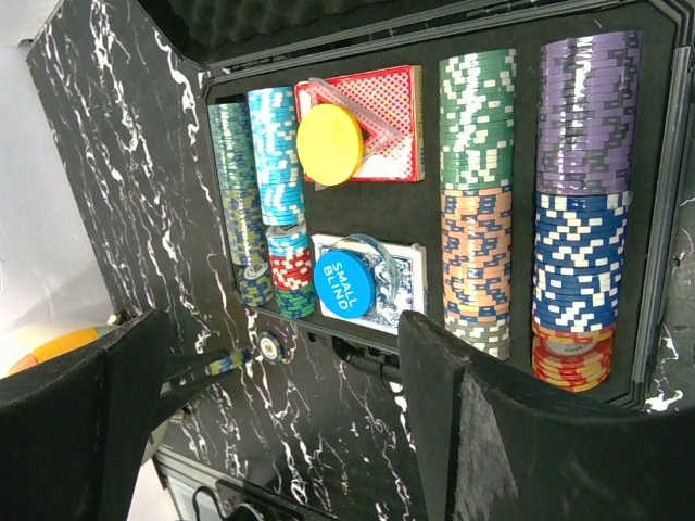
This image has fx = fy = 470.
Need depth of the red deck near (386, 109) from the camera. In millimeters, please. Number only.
281
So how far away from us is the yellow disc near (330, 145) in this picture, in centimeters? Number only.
29.3
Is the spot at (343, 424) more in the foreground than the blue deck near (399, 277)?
No
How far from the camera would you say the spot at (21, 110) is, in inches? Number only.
28.7
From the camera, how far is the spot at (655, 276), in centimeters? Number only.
23.1
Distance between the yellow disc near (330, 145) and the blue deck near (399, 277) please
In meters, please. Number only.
0.095
